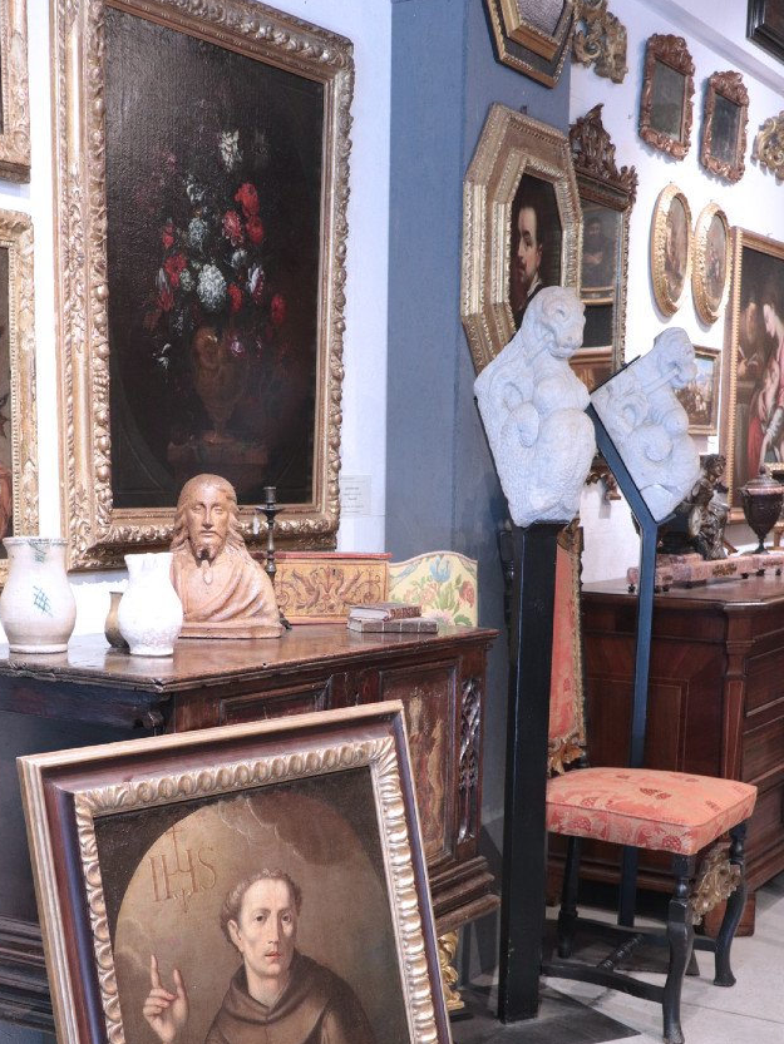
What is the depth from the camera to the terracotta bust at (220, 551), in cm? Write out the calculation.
Edge pixels: (204, 474), (233, 637)
Actual size parallel to the image plane ≈ 36.7 cm
Size in pixels = √((233 - 204)² + (637 - 474)²) = 166 px
Focal length ≈ 1400 px
Depth = focal length · actual size / size in pixels = 1400 · 36.7 / 166 = 309.5 cm
